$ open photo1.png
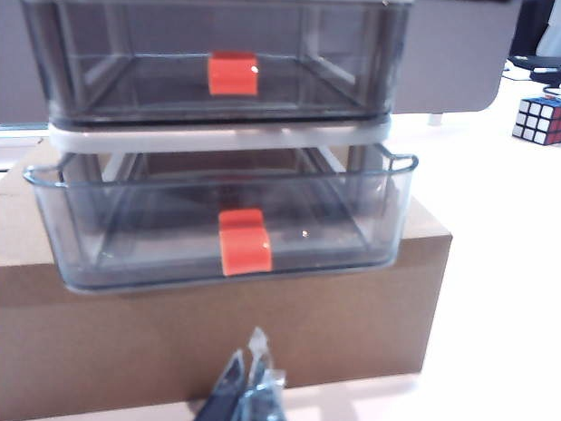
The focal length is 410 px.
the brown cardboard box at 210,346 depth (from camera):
8.4 inches.
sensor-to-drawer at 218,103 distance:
6.1 inches.
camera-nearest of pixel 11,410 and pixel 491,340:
Pixel 11,410.
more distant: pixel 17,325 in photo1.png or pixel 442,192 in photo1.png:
Pixel 442,192 in photo1.png.
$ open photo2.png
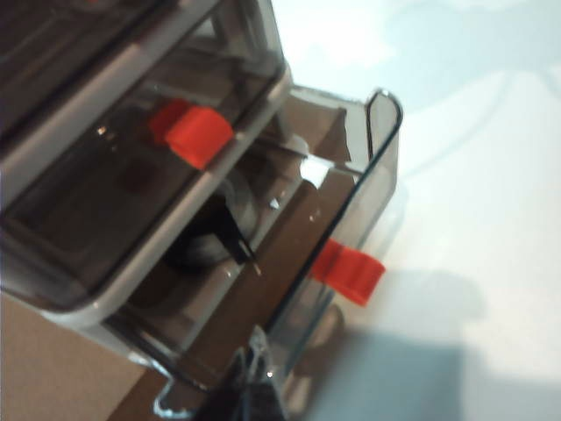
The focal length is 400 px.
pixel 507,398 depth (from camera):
8.0 inches.
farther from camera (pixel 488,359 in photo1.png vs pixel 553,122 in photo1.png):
Pixel 553,122 in photo1.png.
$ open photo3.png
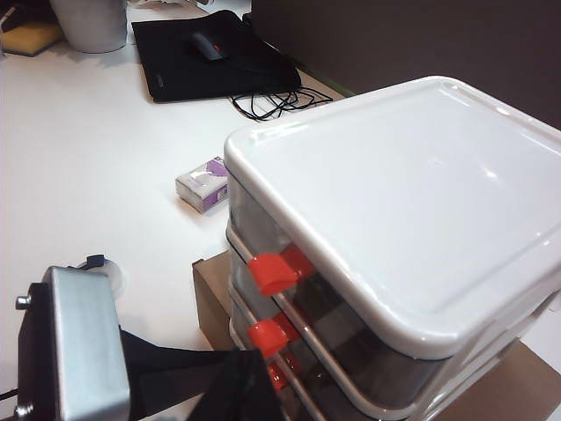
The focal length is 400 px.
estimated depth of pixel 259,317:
8.8 inches.
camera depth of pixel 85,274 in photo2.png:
4.9 inches.
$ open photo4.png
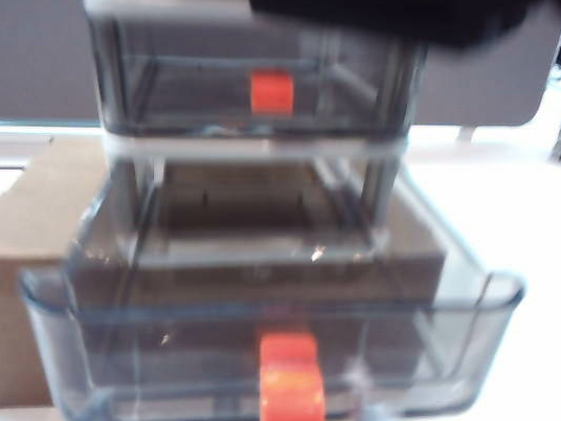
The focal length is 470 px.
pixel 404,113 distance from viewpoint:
8.2 inches.
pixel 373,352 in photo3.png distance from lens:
5.5 inches.
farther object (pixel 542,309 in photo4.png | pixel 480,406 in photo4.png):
Pixel 542,309 in photo4.png.
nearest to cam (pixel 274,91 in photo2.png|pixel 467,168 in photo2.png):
Pixel 274,91 in photo2.png.
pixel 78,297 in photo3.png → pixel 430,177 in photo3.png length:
5.9 inches.
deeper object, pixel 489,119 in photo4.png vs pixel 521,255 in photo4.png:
Pixel 489,119 in photo4.png.
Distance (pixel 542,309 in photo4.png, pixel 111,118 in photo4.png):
12.9 inches.
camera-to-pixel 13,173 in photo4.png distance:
20.9 inches.
